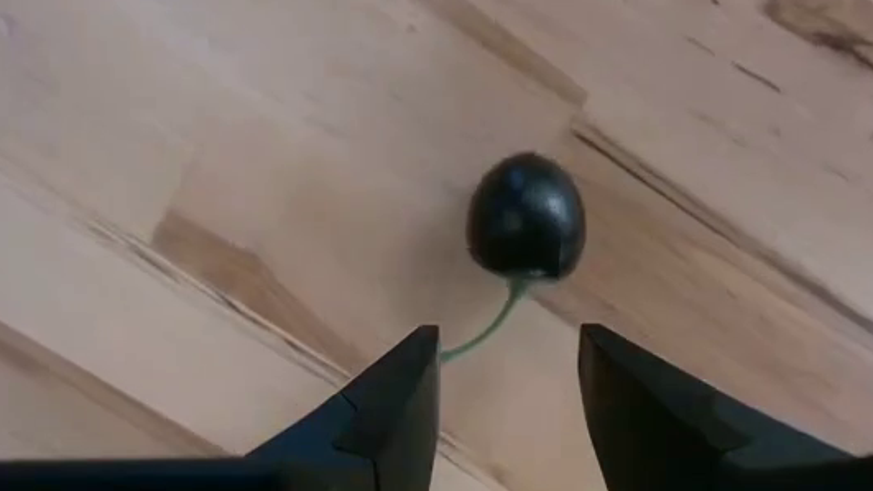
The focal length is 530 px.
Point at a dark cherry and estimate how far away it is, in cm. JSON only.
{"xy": [528, 215], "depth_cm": 10.6}
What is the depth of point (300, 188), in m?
0.12
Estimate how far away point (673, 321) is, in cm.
12.7
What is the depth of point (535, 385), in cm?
13.6
